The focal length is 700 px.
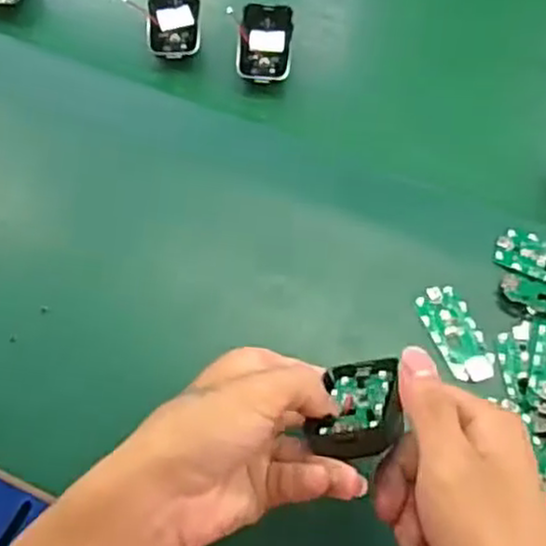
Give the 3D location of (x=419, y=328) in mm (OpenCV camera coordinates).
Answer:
(97, 35, 477)

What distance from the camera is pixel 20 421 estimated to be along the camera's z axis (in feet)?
1.519

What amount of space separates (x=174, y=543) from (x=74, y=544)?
0.042m

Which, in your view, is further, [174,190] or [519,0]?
[519,0]

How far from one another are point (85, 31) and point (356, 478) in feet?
1.529

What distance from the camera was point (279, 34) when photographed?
57.8 cm

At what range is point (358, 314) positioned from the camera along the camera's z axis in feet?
1.607

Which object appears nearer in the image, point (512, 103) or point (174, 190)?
point (174, 190)

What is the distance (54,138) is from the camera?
54.7 cm

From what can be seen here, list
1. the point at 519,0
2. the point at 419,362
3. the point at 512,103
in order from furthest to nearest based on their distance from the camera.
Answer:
the point at 512,103 → the point at 519,0 → the point at 419,362

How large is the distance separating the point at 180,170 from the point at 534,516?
349 mm

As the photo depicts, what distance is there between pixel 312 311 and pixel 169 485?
0.672 ft

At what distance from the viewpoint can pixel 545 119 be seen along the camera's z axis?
91.4 cm

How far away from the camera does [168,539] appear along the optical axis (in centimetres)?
32.2

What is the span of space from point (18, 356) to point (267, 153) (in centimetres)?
23.8

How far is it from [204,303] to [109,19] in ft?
0.951

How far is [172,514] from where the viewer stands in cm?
31.9

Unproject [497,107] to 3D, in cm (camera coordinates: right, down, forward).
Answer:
(30.1, -22.4, 93.1)

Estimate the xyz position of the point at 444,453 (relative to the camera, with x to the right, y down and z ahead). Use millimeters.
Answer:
(72, 74, 313)

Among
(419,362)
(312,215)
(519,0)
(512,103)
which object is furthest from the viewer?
(512,103)

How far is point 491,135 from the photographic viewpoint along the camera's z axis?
954 mm

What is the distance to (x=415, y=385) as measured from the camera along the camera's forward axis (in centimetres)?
33.7

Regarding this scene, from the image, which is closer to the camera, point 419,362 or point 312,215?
point 419,362
